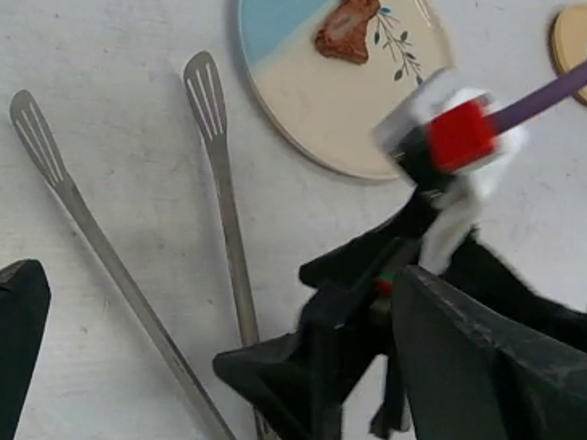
Prompt: Teleop check — nudging the hand 10 cm forward, would it still be short of the food? True or false?
Response: true

Prompt: Relative to the hand, does the food fall on the left or right?
Response: right

Prompt: tool tip to the cream-and-light-blue plate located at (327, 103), distance please
Response: 34.1 cm

